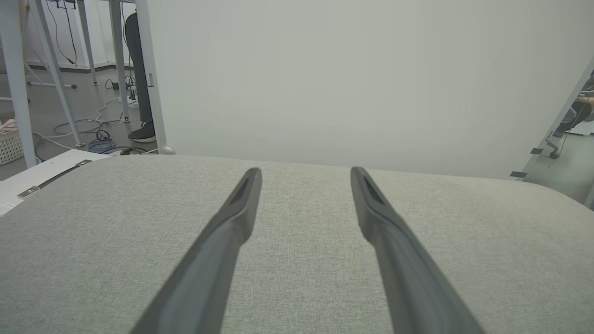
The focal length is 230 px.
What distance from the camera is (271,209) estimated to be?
315 mm

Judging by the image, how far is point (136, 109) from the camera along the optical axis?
1589mm

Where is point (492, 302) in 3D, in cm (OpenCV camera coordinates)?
(20.9, 15.3, 22.8)

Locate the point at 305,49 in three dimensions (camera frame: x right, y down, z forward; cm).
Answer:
(2.4, -27.2, 55.9)

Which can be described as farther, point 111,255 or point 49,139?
point 49,139

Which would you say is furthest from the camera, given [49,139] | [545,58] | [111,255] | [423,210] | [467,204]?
[49,139]

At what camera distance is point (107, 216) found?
27.8 centimetres

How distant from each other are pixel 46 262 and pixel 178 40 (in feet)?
1.71

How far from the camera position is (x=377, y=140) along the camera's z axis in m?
0.68

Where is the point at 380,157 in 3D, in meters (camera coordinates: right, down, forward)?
(0.267, -0.005, 0.712)

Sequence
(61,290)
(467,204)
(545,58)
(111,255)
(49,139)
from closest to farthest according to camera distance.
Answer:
(61,290) → (111,255) → (467,204) → (545,58) → (49,139)

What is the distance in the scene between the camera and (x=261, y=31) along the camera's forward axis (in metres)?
0.54

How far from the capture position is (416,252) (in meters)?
0.07

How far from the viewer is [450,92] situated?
612mm

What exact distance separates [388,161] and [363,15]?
0.42 m

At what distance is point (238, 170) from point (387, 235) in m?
0.36

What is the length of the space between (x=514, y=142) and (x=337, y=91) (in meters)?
0.60

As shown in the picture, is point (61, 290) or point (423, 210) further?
point (423, 210)

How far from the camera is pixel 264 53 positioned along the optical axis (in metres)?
0.56

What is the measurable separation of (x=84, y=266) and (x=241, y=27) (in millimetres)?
537

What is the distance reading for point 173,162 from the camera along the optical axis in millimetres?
414

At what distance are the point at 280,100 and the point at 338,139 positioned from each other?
0.677 feet

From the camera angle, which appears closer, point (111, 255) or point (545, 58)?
point (111, 255)
